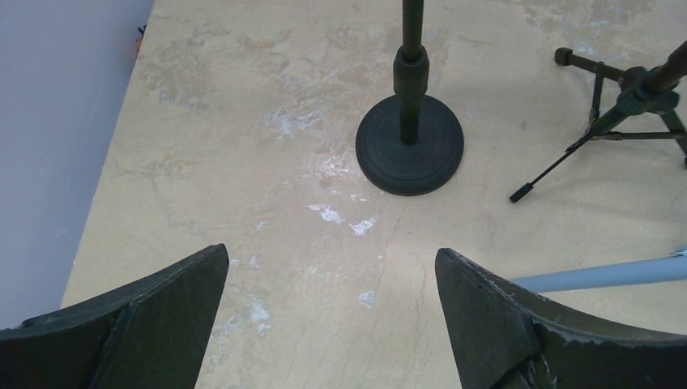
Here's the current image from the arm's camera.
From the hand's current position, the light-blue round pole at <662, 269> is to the right.
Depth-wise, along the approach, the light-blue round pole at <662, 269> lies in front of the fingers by 1.7 centimetres.
